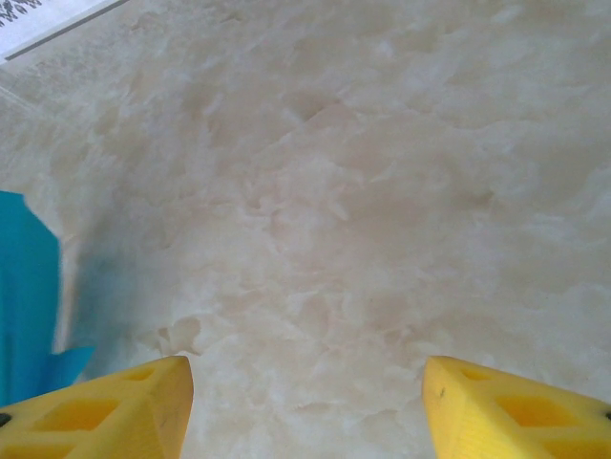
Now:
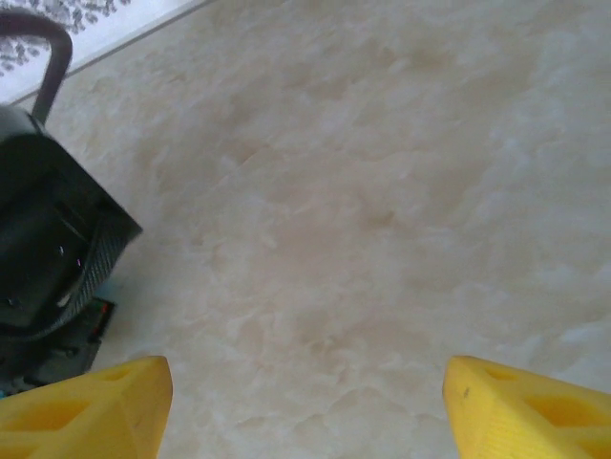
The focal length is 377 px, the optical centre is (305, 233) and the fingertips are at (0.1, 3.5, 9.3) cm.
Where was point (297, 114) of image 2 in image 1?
[376, 66]
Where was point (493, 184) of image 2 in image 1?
out of view
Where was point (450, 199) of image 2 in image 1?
[567, 182]
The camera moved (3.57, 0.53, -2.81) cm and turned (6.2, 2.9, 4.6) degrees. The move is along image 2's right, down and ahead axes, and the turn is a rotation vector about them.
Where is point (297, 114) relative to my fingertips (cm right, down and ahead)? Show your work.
Same point in image 1: (376, 66)
Lens distortion: small
With the camera's turn undone = (376, 66) rotated by (-6.2, -2.9, -4.6) degrees = (343, 110)
Parallax in x = 343 − 297 = 46 px
Pixels from centre = 343 − 305 = 38 px
Depth = (focal length × move right − pixels from centre × move ahead) ÷ parallax = (377 × 3.57 − 38 × (-2.81)) ÷ 46 = (1345.89 − (-106.78)) ÷ 46 = 1452.67 ÷ 46 = 31.6 cm
Right of the camera = (x − centre x) × depth ÷ focal length = (297 − 305) × 31.6 ÷ 377 = -0.7 cm
Down from the camera = (y − centre y) × depth ÷ focal length = (114 − 233) × 31.6 ÷ 377 = -10.0 cm
Offset = (right, down, depth) − fingertips = (-0.7, -10.0, 31.6) − (0.1, 3.5, 9.3) = (-0.8, -13.5, 22.3) cm
Between the fingers? no
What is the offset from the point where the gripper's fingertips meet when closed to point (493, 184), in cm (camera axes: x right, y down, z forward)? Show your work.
Same point in image 1: out of view, so can't triangulate
Depth ≈ 22.2 cm
Right of the camera = (x − centre x) × depth ÷ focal length = (493 − 305) × 22.2 ÷ 377 = 11.1 cm
Down from the camera = (y − centre y) × depth ÷ focal length = (184 − 233) × 22.2 ÷ 377 = -2.9 cm
Offset = (right, down, depth) − fingertips = (11.1, -2.9, 22.2) − (0.1, 3.5, 9.3) = (11.0, -6.4, 12.9) cm
Between the fingers? no
